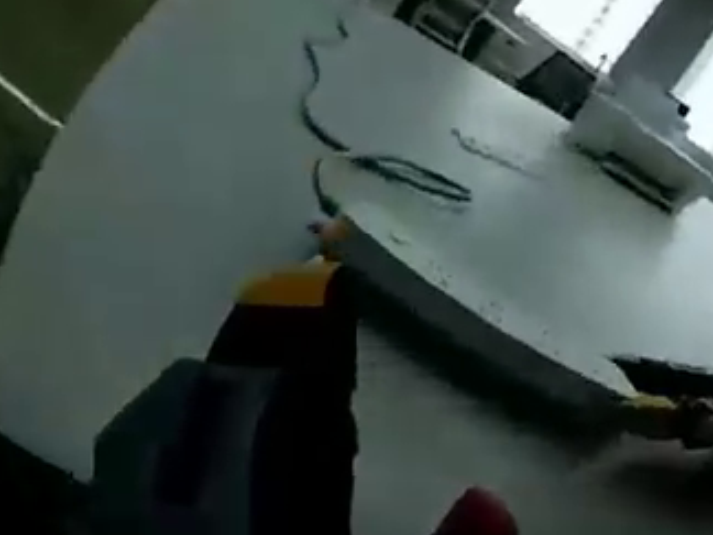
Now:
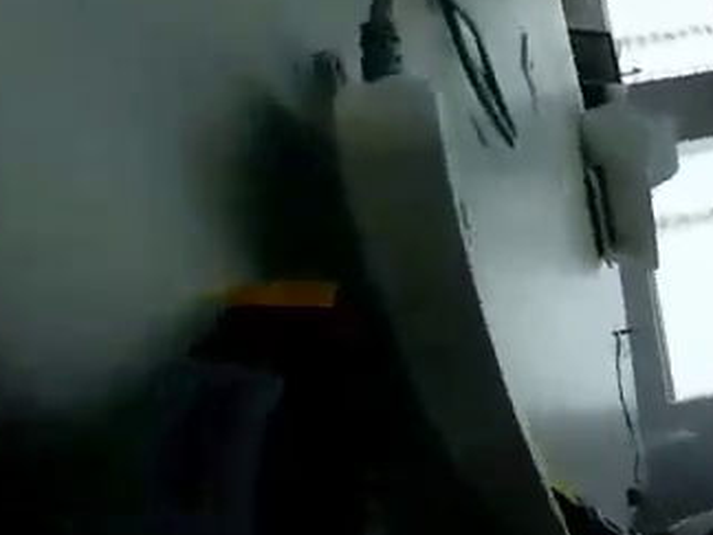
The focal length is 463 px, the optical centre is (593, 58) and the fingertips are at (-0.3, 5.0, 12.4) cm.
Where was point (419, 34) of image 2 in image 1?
[356, 190]
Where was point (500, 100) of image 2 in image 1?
[455, 178]
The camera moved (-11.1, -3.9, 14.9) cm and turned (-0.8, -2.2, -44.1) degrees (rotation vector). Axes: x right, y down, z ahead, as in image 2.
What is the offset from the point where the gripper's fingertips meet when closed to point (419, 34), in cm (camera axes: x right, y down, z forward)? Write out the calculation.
Match in image 1: (356, 190)
Lens distortion: too large to triangulate
Depth: about 21.2 cm
Right of the camera: about -8.4 cm
Down from the camera: about -1.2 cm
From the fingertips = (right, down, depth) - fingertips = (-8.4, -1.2, 21.2) - (-0.3, 5.0, 12.4) = (-8.1, -6.2, 8.8) cm
Would the fingertips close on that exact spot? no
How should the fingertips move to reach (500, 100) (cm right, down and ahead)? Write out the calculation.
Match in image 1: (455, 178)
Lens distortion: too large to triangulate
Depth: about 33.9 cm
Right of the camera: about -7.0 cm
Down from the camera: about 3.1 cm
From the fingertips = (right, down, depth) - fingertips = (-7.0, 3.1, 33.9) - (-0.3, 5.0, 12.4) = (-6.7, -1.9, 21.5) cm
Would the fingertips close on that exact spot? no
